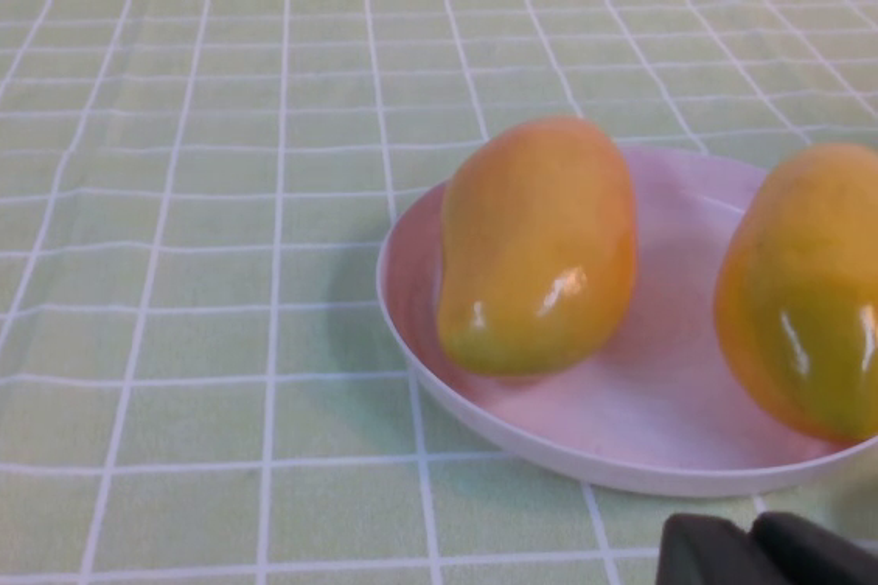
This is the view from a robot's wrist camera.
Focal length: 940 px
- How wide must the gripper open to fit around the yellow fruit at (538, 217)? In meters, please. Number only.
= 0.061
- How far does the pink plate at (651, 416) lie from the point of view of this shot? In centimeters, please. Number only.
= 29.7
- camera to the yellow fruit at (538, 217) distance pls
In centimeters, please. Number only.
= 28.4
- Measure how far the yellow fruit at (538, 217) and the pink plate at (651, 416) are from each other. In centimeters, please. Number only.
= 7.3
